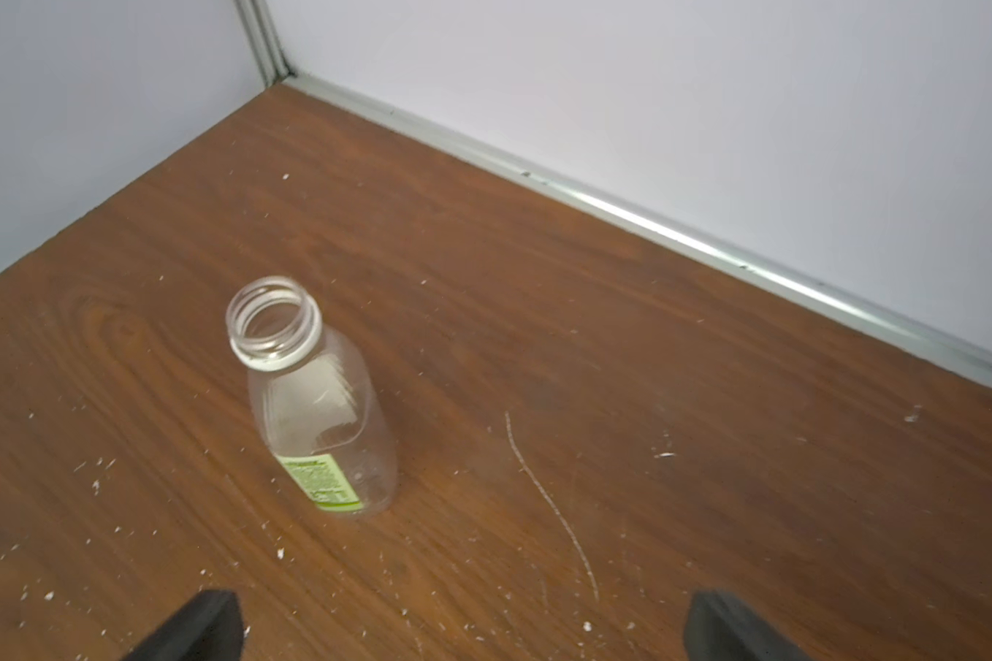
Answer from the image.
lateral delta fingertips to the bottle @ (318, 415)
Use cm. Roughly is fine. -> Best guess: 7 cm to the left.
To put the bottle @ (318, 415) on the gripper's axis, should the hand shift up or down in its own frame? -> For pointing at the bottle @ (318, 415), the required vertical shift in the tool frame is down.
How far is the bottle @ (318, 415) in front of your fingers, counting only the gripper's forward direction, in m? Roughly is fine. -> 0.15 m forward.
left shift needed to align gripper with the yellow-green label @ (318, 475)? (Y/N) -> Y.
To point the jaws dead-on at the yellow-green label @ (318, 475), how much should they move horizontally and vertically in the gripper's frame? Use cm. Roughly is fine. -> Move the gripper 8 cm to the left and 11 cm down.
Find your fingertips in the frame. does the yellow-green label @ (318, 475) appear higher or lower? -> The yellow-green label @ (318, 475) is higher in the frame.
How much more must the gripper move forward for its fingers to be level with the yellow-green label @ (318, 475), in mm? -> Estimated 165 mm.
